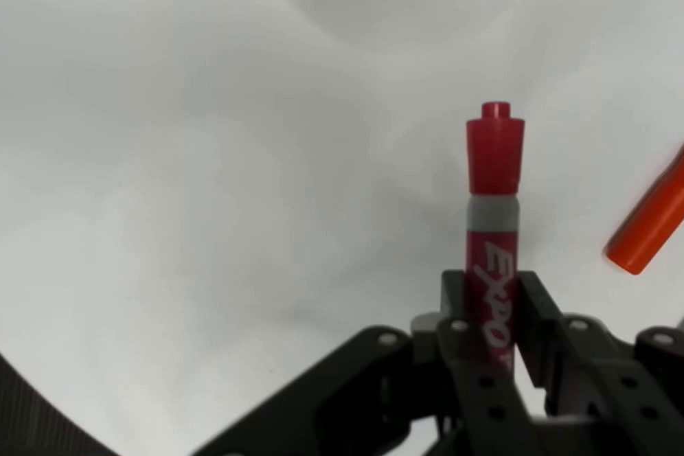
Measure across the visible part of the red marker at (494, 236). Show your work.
Actual span ≈ 1.6 cm
Edges: (467, 235), (517, 237)
Apparent span = √((517 - 467)² + (237 - 235)²) = 50 px
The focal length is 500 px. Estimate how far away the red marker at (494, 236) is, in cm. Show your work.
Distance from the camera = focal length × actual span / apparent span = 500 × 1.6 / 50 = 16.0 cm
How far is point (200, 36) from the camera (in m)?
0.243
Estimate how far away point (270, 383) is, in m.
0.311
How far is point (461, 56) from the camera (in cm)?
26.0
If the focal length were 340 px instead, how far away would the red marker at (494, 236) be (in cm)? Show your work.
Distance from the camera = focal length × actual span / apparent span = 340 × 1.6 / 50 = 10.9 cm
